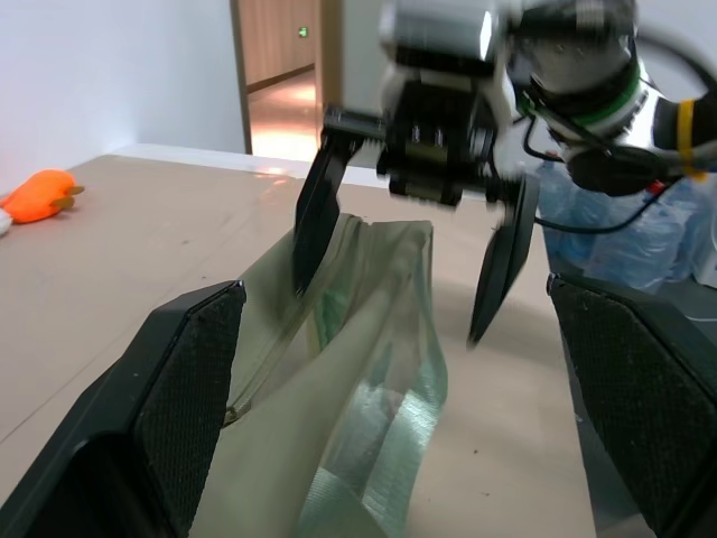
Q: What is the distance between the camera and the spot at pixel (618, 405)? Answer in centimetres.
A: 7.6 centimetres from the camera.
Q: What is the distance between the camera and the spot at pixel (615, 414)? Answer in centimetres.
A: 7.7 centimetres from the camera.
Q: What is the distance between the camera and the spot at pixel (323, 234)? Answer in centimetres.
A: 21.4 centimetres from the camera.
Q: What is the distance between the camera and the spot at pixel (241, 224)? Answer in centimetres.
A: 56.9 centimetres from the camera.
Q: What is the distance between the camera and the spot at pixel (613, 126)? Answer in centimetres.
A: 28.2 centimetres from the camera.
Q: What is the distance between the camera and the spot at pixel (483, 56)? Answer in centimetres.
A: 16.2 centimetres from the camera.
